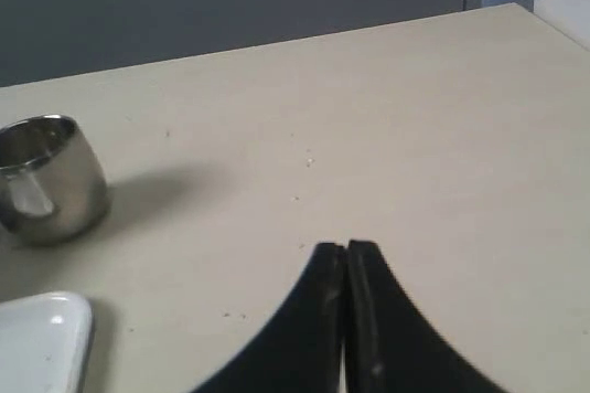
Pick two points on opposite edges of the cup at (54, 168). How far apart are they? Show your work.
Actual size ≈ 9.2 cm
Edge pixels: (54, 115), (54, 241)
Size in pixels = 241 - 115 = 126 px
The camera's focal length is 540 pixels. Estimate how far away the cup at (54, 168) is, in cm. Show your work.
Depth = focal length · actual size / size in pixels = 540 · 9.2 / 126 = 39.4 cm
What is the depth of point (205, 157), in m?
0.460
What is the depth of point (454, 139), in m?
0.451
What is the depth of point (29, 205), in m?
0.371
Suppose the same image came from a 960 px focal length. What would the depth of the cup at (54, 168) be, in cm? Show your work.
Depth = focal length · actual size / size in pixels = 960 · 9.2 / 126 = 70.1 cm
